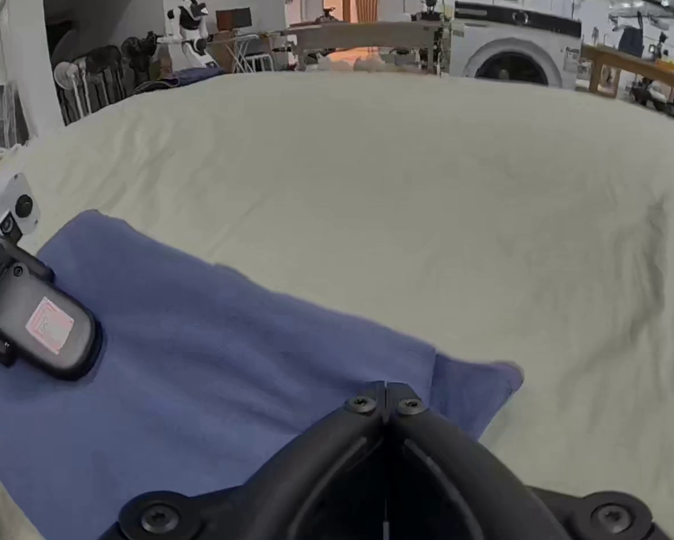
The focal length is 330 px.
When the spot at (483, 388) and the spot at (235, 95) are compared by distance to the camera, the closer is the spot at (483, 388).
Looking at the spot at (118, 66) and the spot at (624, 376), the one further back is the spot at (118, 66).
The spot at (450, 169) has a depth from the camera of 30.9cm.
Looking at the spot at (194, 239) and the spot at (481, 360), the camera sits closer to the spot at (481, 360).
